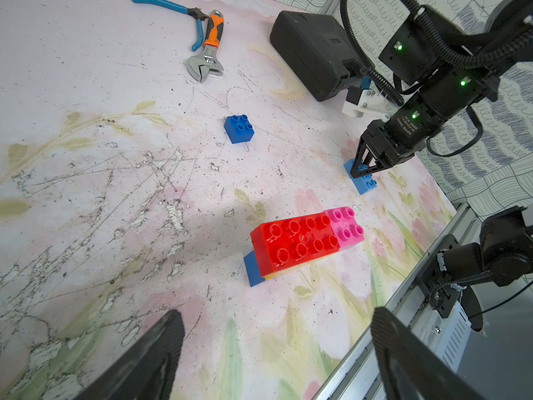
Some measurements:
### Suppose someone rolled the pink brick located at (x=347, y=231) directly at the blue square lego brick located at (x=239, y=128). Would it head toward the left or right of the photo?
left

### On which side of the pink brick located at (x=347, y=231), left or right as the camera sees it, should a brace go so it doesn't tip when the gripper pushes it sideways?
right

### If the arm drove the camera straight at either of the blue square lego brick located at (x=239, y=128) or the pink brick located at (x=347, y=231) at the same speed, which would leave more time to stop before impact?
the blue square lego brick

